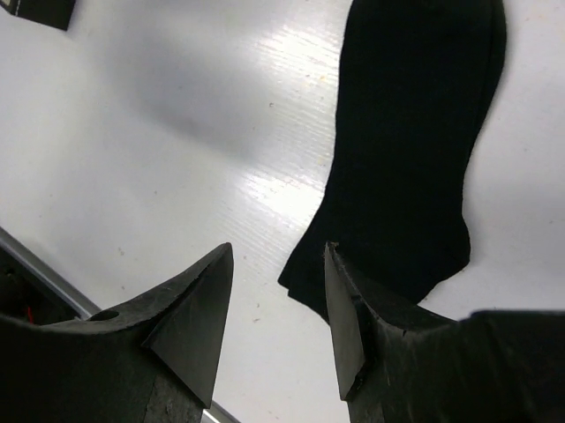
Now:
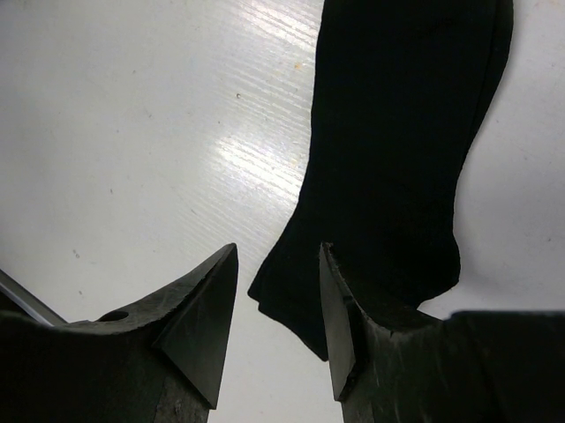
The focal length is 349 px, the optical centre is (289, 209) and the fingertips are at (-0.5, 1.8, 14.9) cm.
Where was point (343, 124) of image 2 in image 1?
[364, 126]
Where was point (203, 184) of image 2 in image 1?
[238, 183]
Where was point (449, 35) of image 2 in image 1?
[453, 46]
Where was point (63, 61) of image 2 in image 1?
[119, 81]
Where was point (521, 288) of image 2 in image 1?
[527, 268]
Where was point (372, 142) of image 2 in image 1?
[390, 140]
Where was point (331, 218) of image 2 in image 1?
[354, 209]
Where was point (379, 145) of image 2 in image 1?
[395, 143]
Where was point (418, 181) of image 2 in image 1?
[430, 173]
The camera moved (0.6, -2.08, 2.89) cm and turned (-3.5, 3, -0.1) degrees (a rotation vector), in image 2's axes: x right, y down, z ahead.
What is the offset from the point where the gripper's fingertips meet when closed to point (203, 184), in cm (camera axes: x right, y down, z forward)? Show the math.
Match in image 1: (238, 183)
Lens distortion: small
Without the rotation = (238, 183) rotated by (3.5, -3, 0.1) degrees = (219, 161)
Shift in y = 161 - 184 = -23 px
Pixels from centre = 161 - 209 = -48 px
Depth = (focal length · move down - pixels from centre · move ahead) / shift = (349 · (-2.08) - (-48) · 2.89) / (-23) = (-725.92 - (-138.72)) / (-23) = -587.2 / (-23) = 25.5 cm
Right of the camera = (x - centre x) · depth / focal length = (203 - 289) · 25.5 / 349 = -6.3 cm
Down from the camera = (y - centre y) · depth / focal length = (184 - 209) · 25.5 / 349 = -1.8 cm
From the fingertips = (right, down, depth) - fingertips = (-6.3, -1.8, 25.5) - (-0.5, 1.8, 14.9) = (-5.8, -3.6, 10.6) cm
Between the fingers? no
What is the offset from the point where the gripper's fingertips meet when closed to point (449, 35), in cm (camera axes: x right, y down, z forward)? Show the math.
Match in image 1: (453, 46)
Lens distortion: small
Without the rotation = (453, 46) rotated by (3.5, -3, 0.1) degrees = (436, 24)
Shift in x = 436 - 449 = -13 px
Pixels from centre = 436 - 289 = 147 px
Depth = (focal length · move right - pixels from centre · move ahead) / shift = (349 · 0.6 - 147 · 2.89) / (-13) = (209.4 - 424.83) / (-13) = -215.43 / (-13) = 16.6 cm
Right of the camera ≈ 7.7 cm
Down from the camera ≈ -8.4 cm
From the fingertips = (right, down, depth) - fingertips = (7.7, -8.4, 16.6) - (-0.5, 1.8, 14.9) = (8.2, -10.2, 1.7) cm
Between the fingers? no
